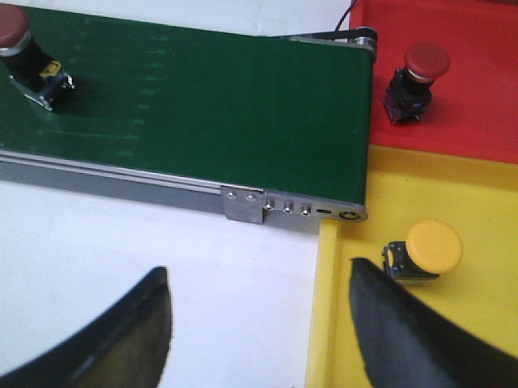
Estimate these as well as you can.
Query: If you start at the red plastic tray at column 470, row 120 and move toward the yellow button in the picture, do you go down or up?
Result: down
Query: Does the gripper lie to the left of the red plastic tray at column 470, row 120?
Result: yes
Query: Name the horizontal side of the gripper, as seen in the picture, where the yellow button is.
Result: right
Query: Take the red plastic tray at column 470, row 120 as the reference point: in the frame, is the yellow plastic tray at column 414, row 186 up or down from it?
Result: down
